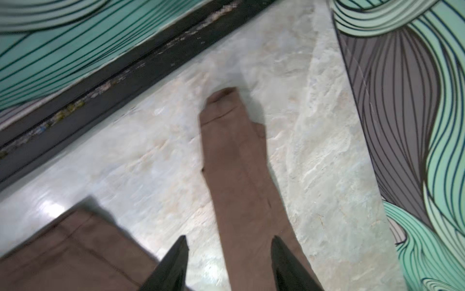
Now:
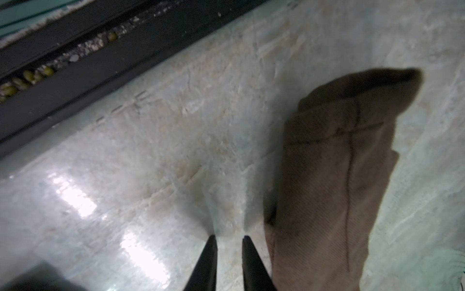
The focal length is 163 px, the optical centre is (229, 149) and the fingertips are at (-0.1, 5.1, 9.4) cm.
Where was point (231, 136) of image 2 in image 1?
[179, 124]
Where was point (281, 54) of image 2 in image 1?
[198, 83]
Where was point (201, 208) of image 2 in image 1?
[168, 164]
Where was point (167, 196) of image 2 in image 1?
[150, 157]
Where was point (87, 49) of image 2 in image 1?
[100, 90]
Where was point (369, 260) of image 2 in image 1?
[292, 201]
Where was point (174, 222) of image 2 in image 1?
[155, 172]
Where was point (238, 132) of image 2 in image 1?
[183, 122]
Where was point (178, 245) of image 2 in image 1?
[158, 185]
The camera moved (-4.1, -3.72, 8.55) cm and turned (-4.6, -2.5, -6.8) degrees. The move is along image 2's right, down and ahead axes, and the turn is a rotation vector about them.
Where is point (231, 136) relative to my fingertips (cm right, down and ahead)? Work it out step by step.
Match in image 1: (179, 124)
Lens distortion: small
Without the rotation = (179, 124) rotated by (4.6, 2.5, 6.8) degrees = (190, 105)
Disparity in x = 190 - 231 = -41 px
Pixels from centre = 190 - 229 = -39 px
Depth = (focal length · move right - pixels from centre · move ahead) / disparity = (163 · (-4.1) - (-39) · 8.55) / (-41) = (-668.3 - (-333.45)) / (-41) = -334.85 / (-41) = 8.2 cm
Right of the camera = (x - centre x) · depth / focal length = (231 - 229) · 8.2 / 163 = 0.1 cm
Down from the camera = (y - centre y) · depth / focal length = (136 - 149) · 8.2 / 163 = -0.7 cm
From the fingertips = (right, down, depth) - fingertips = (0.1, -0.7, 8.2) - (-0.1, 5.1, 9.4) = (0.2, -5.8, -1.2) cm
Is that point where the fingertips would close? no
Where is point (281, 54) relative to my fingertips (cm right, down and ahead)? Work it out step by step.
Match in image 1: (198, 83)
Lens distortion: small
Without the rotation = (198, 83) rotated by (4.6, 2.5, 6.8) degrees = (213, 65)
Disparity in x = 213 - 281 = -68 px
Pixels from centre = 213 - 229 = -16 px
Depth = (focal length · move right - pixels from centre · move ahead) / disparity = (163 · (-4.1) - (-16) · 8.55) / (-68) = (-668.3 - (-136.8)) / (-68) = -531.5 / (-68) = 7.8 cm
Right of the camera ≈ 2.5 cm
Down from the camera ≈ -4.2 cm
From the fingertips = (right, down, depth) - fingertips = (2.5, -4.2, 7.8) - (-0.1, 5.1, 9.4) = (2.6, -9.3, -1.6) cm
Is that point where the fingertips would close? no
